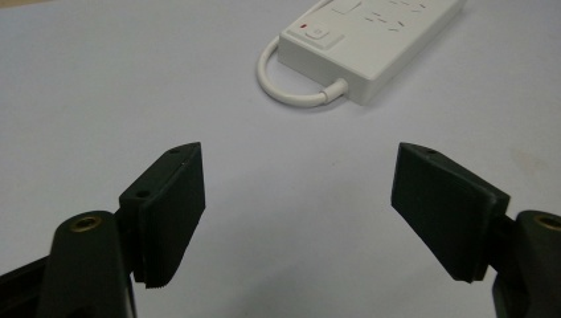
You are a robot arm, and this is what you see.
How far off is point <359, 261> from whoever took this picture? I need it in cm.
14.9 cm
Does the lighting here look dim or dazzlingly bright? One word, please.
Dim
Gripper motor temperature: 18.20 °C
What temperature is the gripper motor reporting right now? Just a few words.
18.20 °C
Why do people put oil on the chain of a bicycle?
Oil reduces friction and wear so the chain runs smoothly and resists rust.
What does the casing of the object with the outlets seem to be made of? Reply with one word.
Plastic
What's the camera's distance to the power strip at <363, 45>? I need it in cm.
22.1 cm
Distance from camera: which is greater, point <171, 248> or point <418, 113>?
point <418, 113>
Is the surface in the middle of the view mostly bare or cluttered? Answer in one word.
Bare
Guess how far point <441, 195> is from the lens. I need it in cm.
8.5 cm
